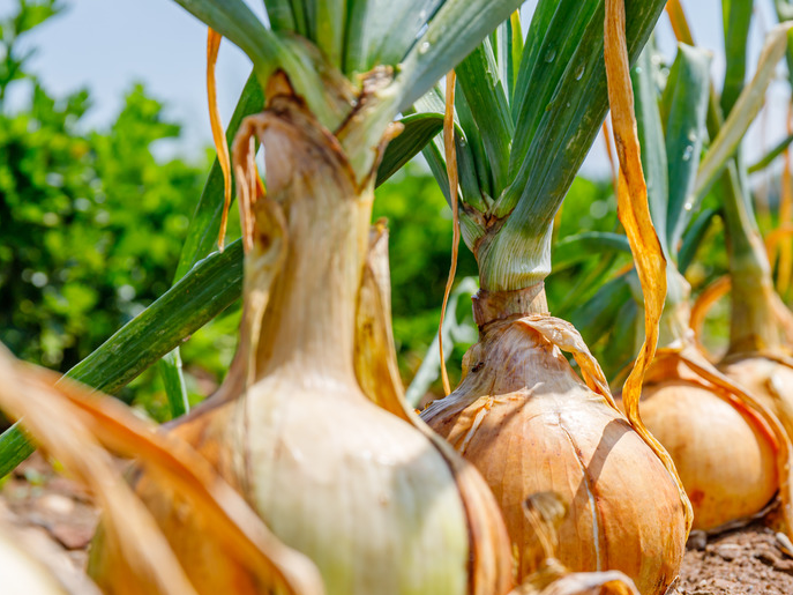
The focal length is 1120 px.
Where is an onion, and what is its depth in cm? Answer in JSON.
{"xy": [560, 450], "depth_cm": 32.5}
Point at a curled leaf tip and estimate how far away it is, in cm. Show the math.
Position in the image: (217, 132)
Edges: (208, 30), (224, 250)
Span in the image = √((224 − 208)² + (250 − 30)²) = 221 px
True span ≈ 6.4 cm
Depth = focal length × true span ÷ span in the image = 1120 × 6.4 ÷ 221 = 32.4 cm
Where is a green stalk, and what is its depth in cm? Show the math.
Position in the image: (746, 261)
Edges: (713, 93), (760, 349)
Span in the image = √((760 − 713)² + (349 − 93)²) = 260 px
True span ≈ 13.1 cm
Depth = focal length × true span ÷ span in the image = 1120 × 13.1 ÷ 260 = 56.4 cm
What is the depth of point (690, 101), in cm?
46.7
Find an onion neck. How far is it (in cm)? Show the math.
Position in the image: (314, 261)
Edges: (312, 386), (314, 125)
Span in the image = √((314 − 312)² + (386 − 125)²) = 261 px
True span ≈ 6.3 cm
Depth = focal length × true span ÷ span in the image = 1120 × 6.3 ÷ 261 = 27.0 cm
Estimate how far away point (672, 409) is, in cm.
44.4
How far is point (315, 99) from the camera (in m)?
0.276
